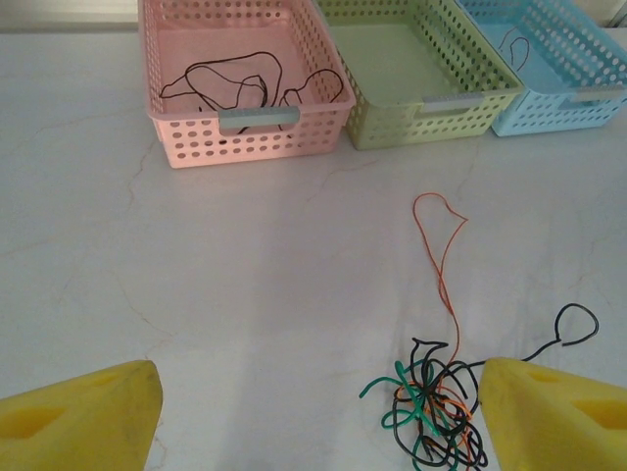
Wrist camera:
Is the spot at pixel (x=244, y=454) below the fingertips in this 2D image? Yes
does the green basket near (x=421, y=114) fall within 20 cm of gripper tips No
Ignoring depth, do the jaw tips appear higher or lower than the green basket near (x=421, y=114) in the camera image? Lower
